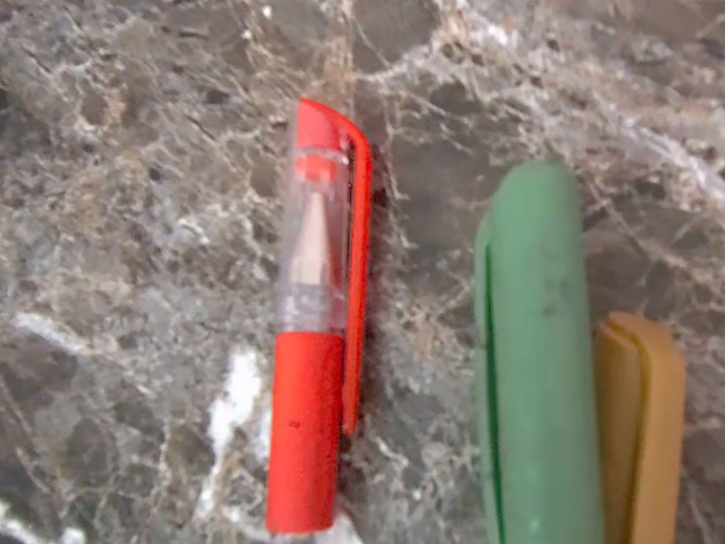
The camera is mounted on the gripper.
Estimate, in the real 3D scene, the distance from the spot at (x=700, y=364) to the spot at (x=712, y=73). It's about 44mm.
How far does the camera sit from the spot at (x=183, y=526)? It's 138mm away.
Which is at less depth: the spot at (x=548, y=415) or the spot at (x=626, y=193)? The spot at (x=548, y=415) is closer to the camera.
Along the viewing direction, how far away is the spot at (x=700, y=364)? Maybe 102mm.
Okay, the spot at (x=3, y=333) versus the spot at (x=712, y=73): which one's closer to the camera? The spot at (x=712, y=73), I think.
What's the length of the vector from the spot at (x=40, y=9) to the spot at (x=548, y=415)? Looks like 136mm.
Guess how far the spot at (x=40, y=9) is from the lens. Close to 173mm.
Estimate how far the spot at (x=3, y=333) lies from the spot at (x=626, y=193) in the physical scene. roughly 120mm
